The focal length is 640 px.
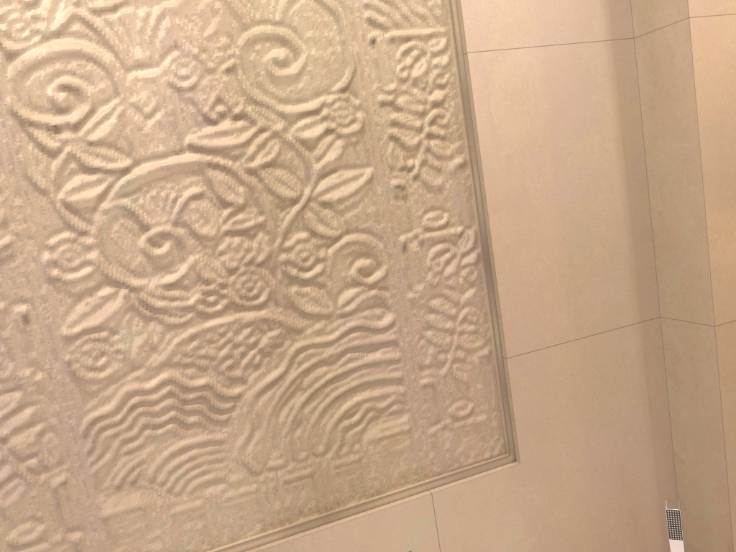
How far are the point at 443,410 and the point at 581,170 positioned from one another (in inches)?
23.7

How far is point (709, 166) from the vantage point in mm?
1325

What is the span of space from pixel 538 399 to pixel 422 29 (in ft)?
2.69

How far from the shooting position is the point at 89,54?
1.07 metres

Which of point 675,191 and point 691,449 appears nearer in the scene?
point 675,191

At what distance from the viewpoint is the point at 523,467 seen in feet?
4.61

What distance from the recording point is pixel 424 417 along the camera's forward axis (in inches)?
52.8

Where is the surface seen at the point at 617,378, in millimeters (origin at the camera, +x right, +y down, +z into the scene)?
(576, 237, 1474)

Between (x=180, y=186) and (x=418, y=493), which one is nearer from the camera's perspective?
(x=180, y=186)

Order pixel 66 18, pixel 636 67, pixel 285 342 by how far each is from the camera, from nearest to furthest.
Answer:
1. pixel 66 18
2. pixel 285 342
3. pixel 636 67

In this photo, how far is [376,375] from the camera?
1298 millimetres

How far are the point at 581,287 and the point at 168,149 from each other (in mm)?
915

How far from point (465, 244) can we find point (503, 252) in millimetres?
83

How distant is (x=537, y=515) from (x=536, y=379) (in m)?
0.31

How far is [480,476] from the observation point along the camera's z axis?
1372 millimetres

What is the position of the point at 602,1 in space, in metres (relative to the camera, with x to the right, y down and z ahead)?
(0.51, -0.60, 1.38)

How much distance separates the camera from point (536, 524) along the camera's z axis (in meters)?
1.43

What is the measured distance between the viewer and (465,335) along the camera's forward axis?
53.6 inches

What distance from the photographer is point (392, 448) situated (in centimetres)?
132

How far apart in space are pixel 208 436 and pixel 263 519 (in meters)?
0.20

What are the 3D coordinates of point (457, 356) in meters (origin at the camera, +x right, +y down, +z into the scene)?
(0.19, 0.17, 1.36)

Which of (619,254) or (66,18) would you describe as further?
(619,254)

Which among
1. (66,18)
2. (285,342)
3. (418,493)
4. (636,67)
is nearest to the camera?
(66,18)
